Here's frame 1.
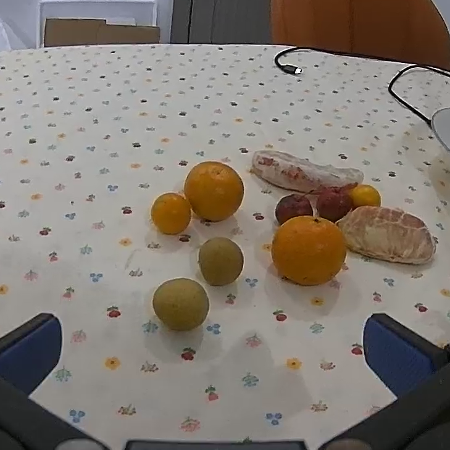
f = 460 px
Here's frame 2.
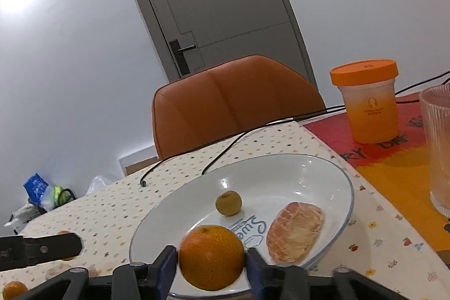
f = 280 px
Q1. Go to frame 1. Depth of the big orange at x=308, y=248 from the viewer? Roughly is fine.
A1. 254 millimetres

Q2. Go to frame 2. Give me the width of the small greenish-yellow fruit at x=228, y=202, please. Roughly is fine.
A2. 29 millimetres

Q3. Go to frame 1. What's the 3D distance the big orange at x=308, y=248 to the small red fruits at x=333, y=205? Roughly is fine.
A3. 75 millimetres

